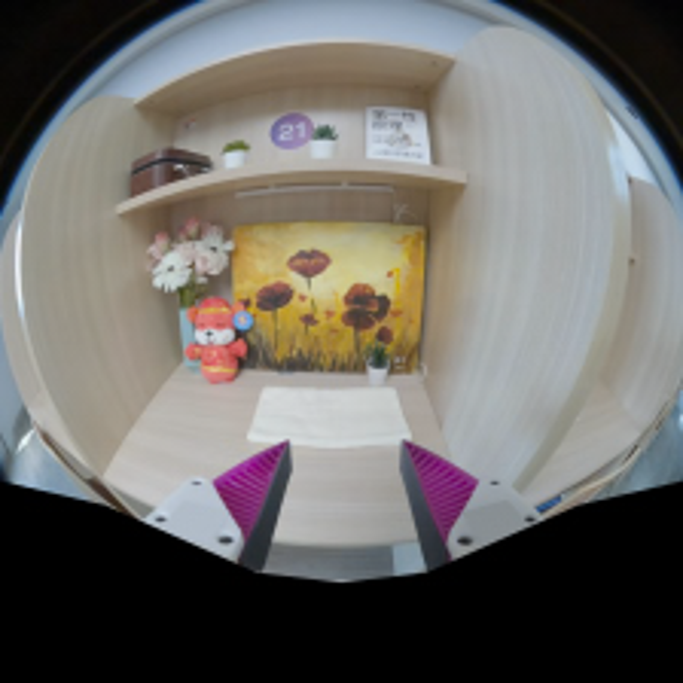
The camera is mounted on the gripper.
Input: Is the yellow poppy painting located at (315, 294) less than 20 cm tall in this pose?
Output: nope
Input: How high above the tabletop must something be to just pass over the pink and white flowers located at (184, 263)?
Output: 40.3 cm
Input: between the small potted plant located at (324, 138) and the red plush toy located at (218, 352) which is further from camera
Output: the red plush toy
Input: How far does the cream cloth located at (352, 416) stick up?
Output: 1.7 cm
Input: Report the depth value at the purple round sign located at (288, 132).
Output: 52.0 cm
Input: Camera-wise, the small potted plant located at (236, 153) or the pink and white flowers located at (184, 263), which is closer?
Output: the small potted plant
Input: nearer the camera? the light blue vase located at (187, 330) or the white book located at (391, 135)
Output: the white book
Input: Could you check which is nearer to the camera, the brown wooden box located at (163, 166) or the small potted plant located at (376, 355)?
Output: the brown wooden box
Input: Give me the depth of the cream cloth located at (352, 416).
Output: 56.2 cm
